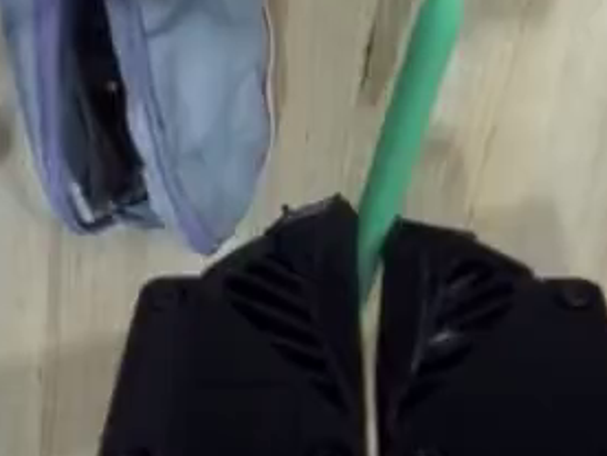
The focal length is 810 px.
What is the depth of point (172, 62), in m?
0.28
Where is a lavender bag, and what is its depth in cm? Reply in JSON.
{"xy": [128, 5], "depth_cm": 26.6}
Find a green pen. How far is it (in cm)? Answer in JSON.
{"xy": [403, 126], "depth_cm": 19.2}
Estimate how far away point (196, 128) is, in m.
0.29
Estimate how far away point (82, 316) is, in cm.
39.3
